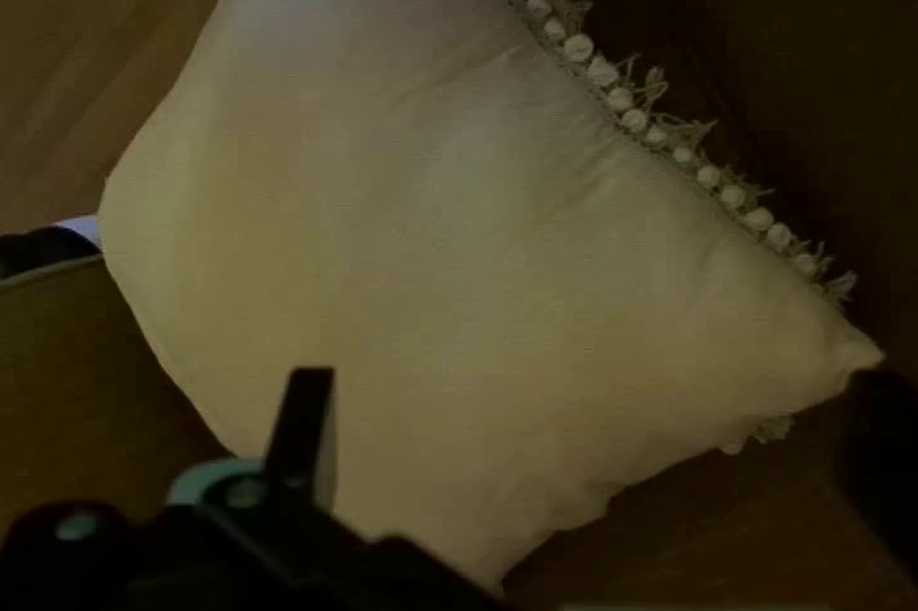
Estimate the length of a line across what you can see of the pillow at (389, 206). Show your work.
True size: about 40.9 cm
Edge pixels: (204, 27), (664, 471)
Size in pixels = sqrt((664 - 204)^2 + (471 - 27)^2) = 639 px
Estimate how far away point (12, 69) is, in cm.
180.0
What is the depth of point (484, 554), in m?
0.641
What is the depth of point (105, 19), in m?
1.578
